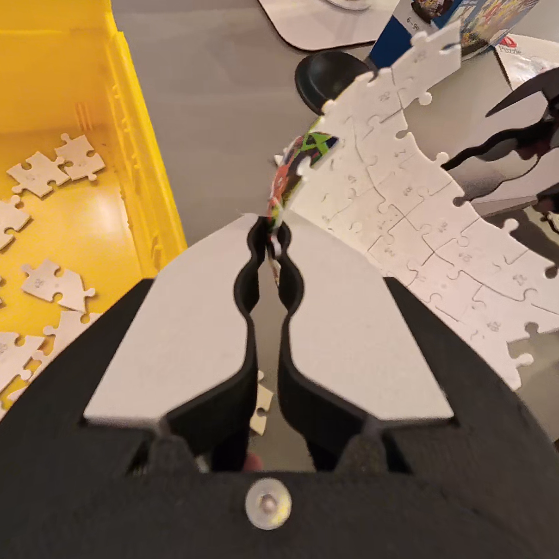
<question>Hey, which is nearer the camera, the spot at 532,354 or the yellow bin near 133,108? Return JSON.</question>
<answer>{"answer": "yellow bin near 133,108"}</answer>
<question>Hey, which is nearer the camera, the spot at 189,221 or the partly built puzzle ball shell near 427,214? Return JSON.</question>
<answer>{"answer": "partly built puzzle ball shell near 427,214"}</answer>
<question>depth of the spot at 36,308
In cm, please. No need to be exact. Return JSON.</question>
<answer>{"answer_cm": 22}</answer>
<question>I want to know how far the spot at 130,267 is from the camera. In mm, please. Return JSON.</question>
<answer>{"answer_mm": 244}</answer>
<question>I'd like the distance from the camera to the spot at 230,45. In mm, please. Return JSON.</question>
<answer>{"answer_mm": 330}</answer>
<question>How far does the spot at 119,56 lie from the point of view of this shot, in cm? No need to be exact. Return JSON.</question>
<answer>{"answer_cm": 18}</answer>
